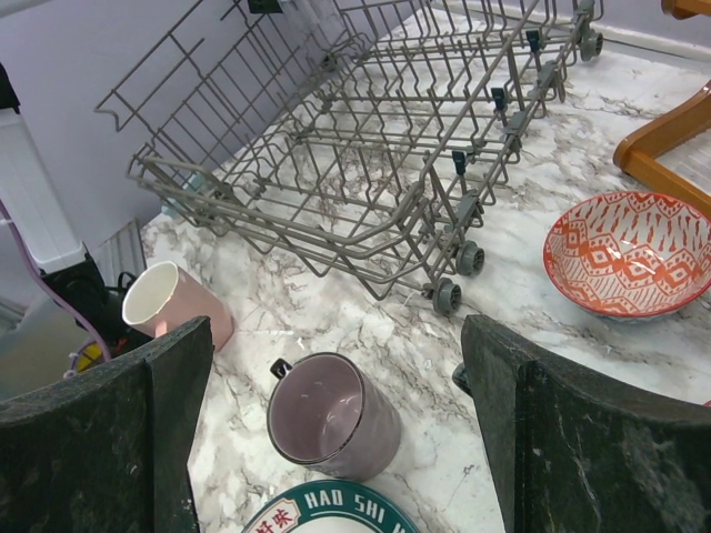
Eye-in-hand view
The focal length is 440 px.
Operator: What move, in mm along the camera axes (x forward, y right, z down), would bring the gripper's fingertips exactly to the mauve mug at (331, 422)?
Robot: 266, -18, 128
